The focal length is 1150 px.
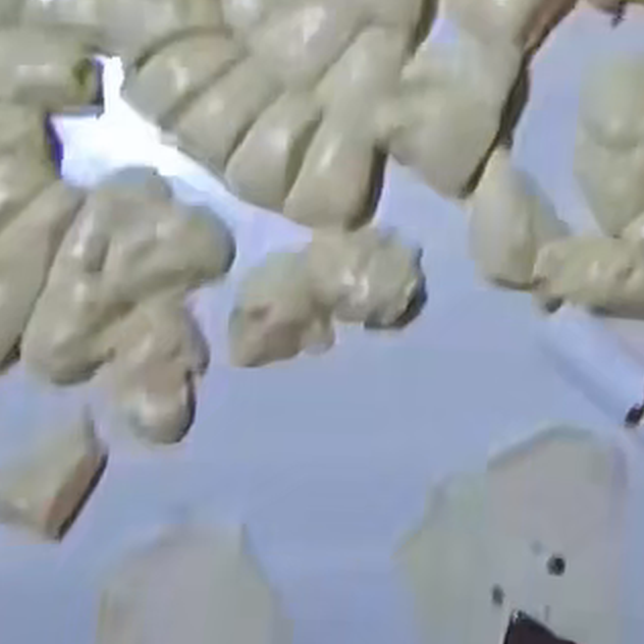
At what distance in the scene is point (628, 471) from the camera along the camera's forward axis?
473 mm

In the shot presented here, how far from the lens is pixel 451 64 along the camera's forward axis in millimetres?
491

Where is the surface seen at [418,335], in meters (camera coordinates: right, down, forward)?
(0.042, 0.006, 0.492)

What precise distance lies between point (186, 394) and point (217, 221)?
77 mm

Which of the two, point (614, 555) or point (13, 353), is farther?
point (13, 353)

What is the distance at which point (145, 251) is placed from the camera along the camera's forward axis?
0.51 metres

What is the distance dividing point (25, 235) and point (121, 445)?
0.10 metres

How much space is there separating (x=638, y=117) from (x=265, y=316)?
176 millimetres

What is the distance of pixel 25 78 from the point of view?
1.711 ft

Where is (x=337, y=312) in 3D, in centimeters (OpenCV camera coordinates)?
(0.7, -0.4, 49.5)

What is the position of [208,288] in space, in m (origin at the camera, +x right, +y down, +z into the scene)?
(-0.049, -0.015, 0.510)

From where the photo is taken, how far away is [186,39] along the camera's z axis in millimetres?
513

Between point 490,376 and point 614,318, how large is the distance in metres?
0.06

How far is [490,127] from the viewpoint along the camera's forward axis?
0.48 metres

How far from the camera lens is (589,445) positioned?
47.7 cm

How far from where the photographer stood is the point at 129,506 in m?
0.51

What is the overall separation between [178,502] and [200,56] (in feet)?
0.64

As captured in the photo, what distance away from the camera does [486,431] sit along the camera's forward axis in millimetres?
485

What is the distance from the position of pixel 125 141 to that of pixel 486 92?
0.523 feet
